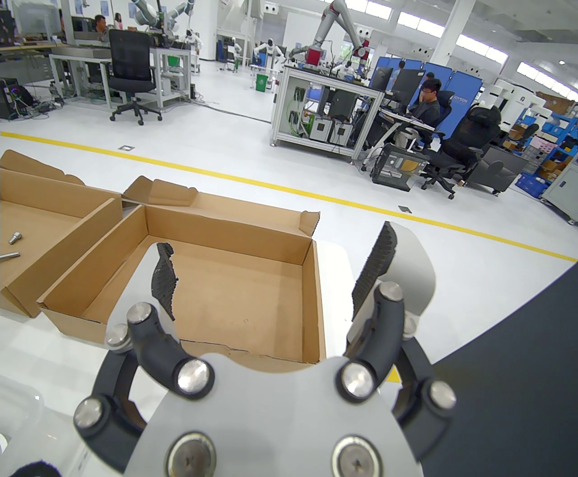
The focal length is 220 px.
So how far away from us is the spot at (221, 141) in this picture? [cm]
It's roughly 255.0 centimetres from the lens.
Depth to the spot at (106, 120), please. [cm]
About 249.4 centimetres.
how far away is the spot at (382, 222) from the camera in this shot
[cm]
Close to 188.1 centimetres.
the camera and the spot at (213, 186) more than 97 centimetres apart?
Yes.
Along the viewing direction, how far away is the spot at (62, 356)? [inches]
The spot at (62, 356) sits about 9.5 inches away.
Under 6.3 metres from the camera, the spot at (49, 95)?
Yes.
